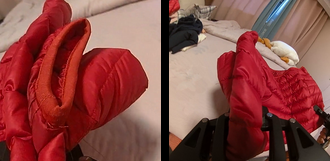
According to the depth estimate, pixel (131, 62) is twelve centimetres from the camera.
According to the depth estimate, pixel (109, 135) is twenty-nine centimetres from the camera.
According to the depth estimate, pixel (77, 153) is nine centimetres from the camera.
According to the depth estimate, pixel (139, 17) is fifty-six centimetres from the camera.
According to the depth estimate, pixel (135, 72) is twelve centimetres from the camera.
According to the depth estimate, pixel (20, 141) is eight centimetres from the camera.
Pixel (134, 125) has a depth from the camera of twenty-eight centimetres.
